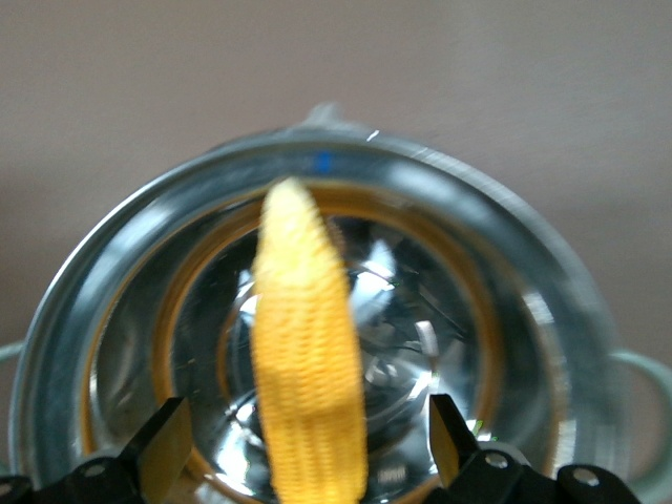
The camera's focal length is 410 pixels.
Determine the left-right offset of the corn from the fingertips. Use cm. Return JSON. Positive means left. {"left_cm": 0.3}
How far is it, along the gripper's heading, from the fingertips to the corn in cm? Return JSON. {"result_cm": 1.7}
